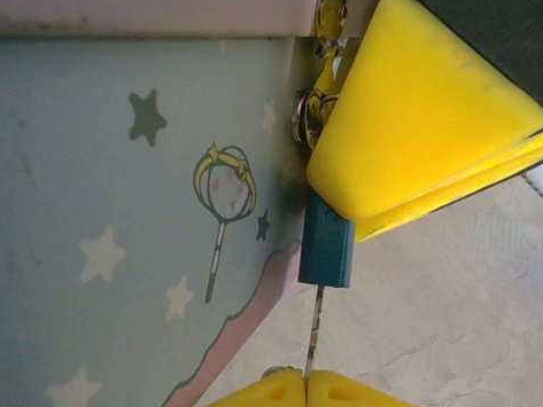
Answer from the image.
the camera and the spot at pixel (x=194, y=159) more than 3 cm apart?

Yep

Tell me how far it is between the spot at pixel (x=281, y=71) and the spot at pixel (x=188, y=232). Report lengths in cm.

3.3

Looking at this photo, what's the depth of the spot at pixel (x=180, y=258)? Report lengths in cm.

6.7

Which one is farther, camera-wise: the spot at pixel (x=468, y=281) or the spot at pixel (x=188, y=232)?

spot at pixel (x=468, y=281)

